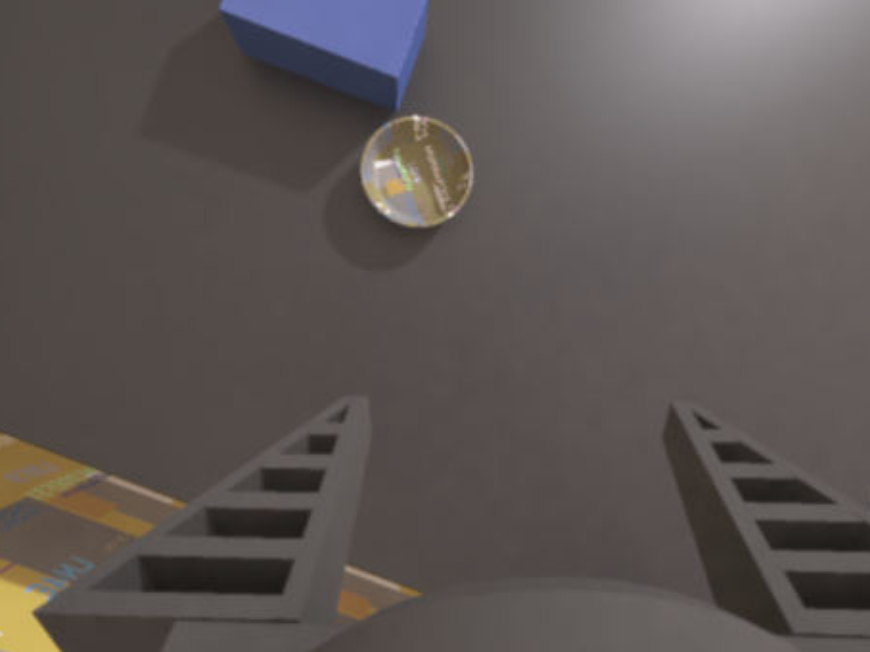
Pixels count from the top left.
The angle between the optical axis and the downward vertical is 4 degrees.
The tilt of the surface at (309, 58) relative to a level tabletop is 90 degrees.
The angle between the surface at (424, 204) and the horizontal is 2 degrees.
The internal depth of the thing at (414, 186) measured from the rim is 0.8 in.
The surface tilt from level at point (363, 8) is 0 degrees.
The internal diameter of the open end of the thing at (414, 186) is 2.7 in.
